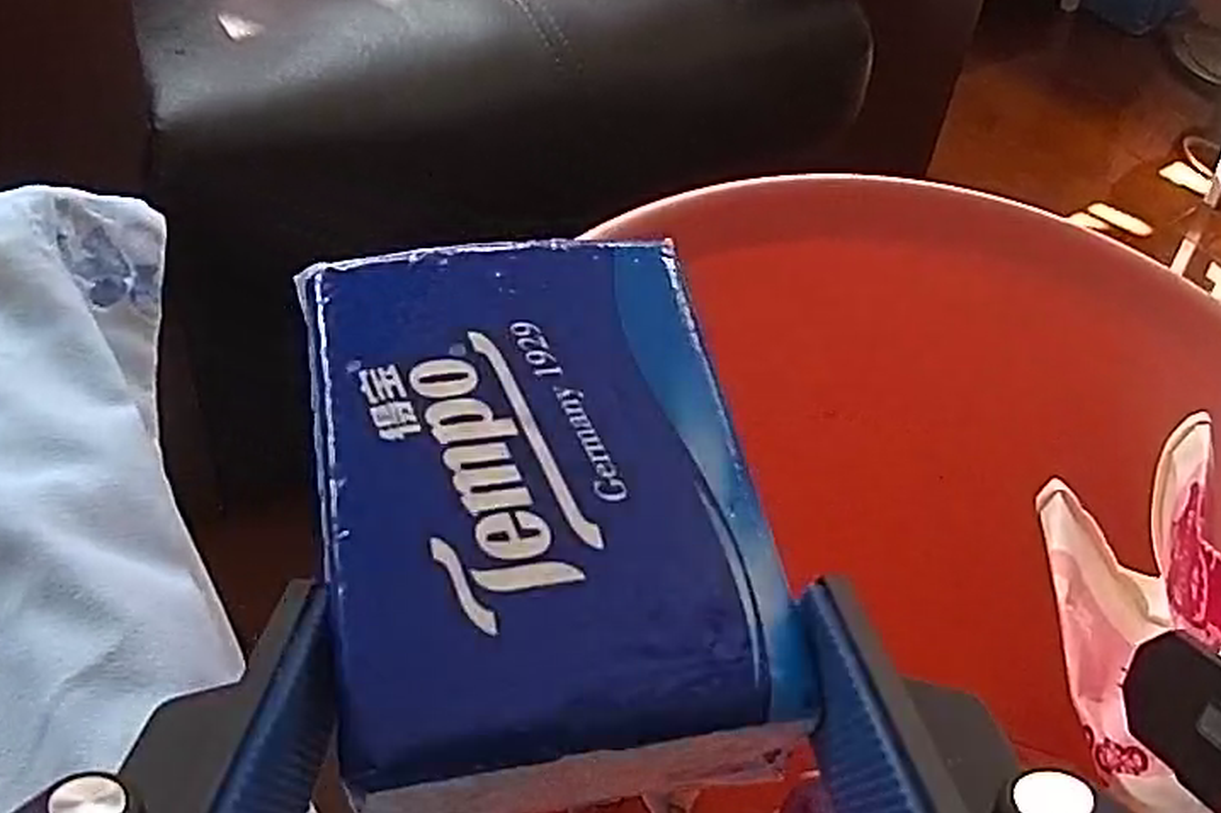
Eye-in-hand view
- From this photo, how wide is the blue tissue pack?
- 0.050 m
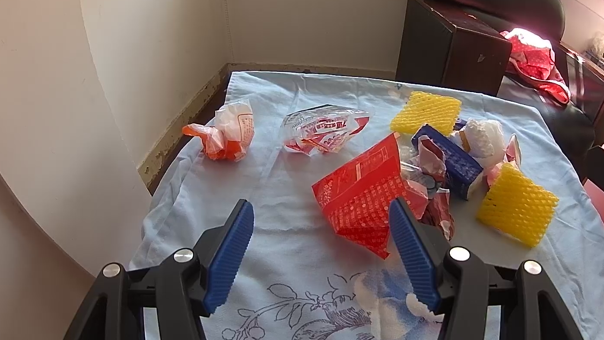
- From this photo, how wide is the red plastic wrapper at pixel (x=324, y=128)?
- 0.049 m
